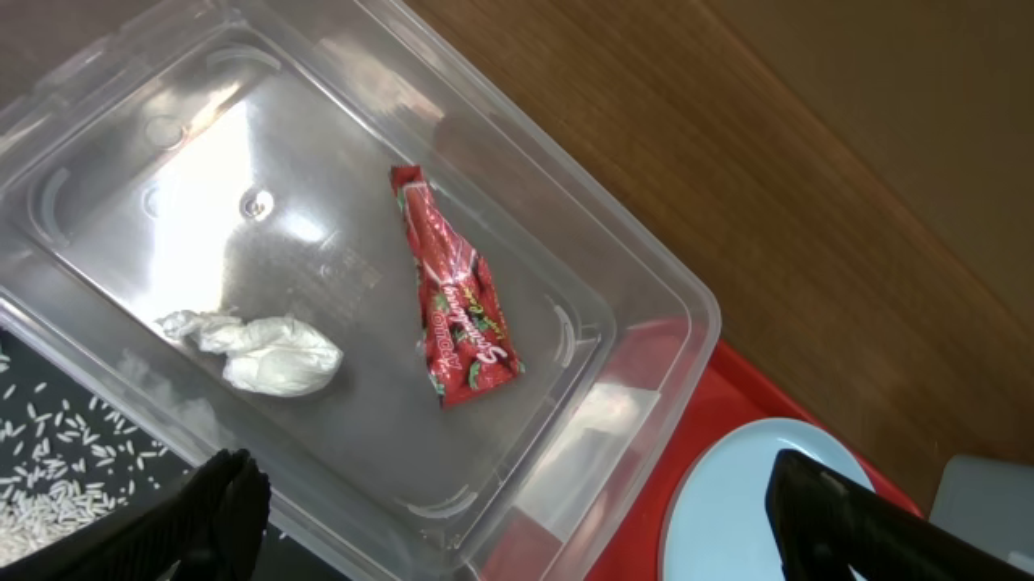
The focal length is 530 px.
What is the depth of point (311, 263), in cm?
28.8
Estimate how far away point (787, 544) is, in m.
0.088
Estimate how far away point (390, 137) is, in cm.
31.2
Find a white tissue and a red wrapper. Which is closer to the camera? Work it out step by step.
White tissue: pixel (281, 355), depth ≈ 24.7 cm
Red wrapper: pixel (469, 347), depth ≈ 29.6 cm
Compare the depths: 24.7 < 29.6
Closer: white tissue
